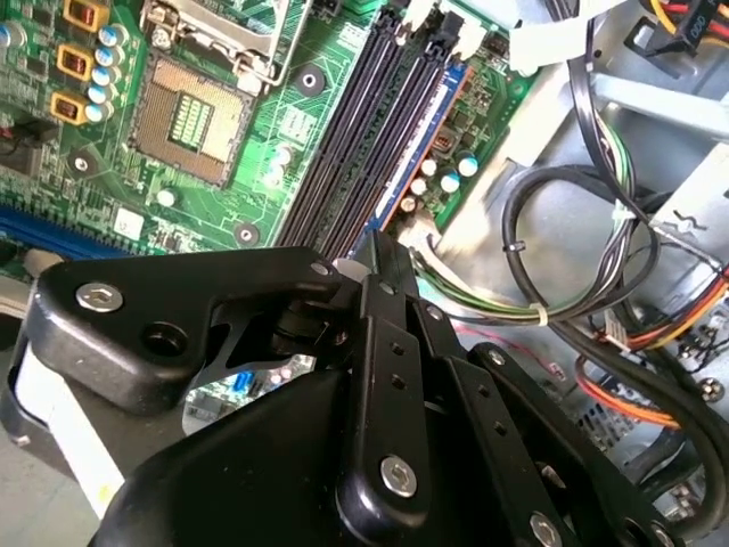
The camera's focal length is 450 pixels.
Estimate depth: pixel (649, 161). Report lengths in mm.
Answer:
204
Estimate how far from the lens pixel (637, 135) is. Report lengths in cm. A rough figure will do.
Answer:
20
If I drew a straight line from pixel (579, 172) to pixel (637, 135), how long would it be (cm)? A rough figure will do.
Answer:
3
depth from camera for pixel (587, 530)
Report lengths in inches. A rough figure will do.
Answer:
3
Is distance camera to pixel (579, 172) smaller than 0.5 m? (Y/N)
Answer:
Y
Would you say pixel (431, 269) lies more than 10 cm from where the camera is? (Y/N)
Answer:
Y
